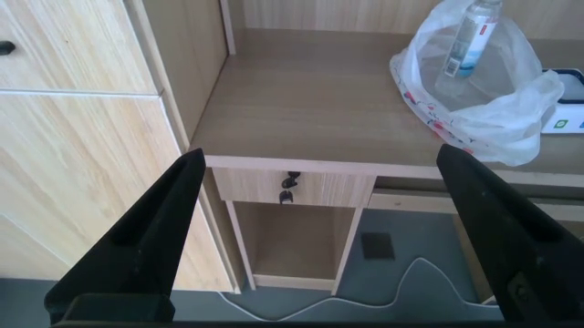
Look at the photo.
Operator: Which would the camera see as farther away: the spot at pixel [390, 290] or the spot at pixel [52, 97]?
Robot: spot at pixel [390, 290]
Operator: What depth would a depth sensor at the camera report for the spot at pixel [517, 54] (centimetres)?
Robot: 53.9
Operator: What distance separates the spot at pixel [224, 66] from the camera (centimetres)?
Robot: 67.1
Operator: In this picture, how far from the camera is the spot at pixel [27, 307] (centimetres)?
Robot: 101.0
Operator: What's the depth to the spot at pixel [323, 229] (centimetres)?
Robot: 105.8
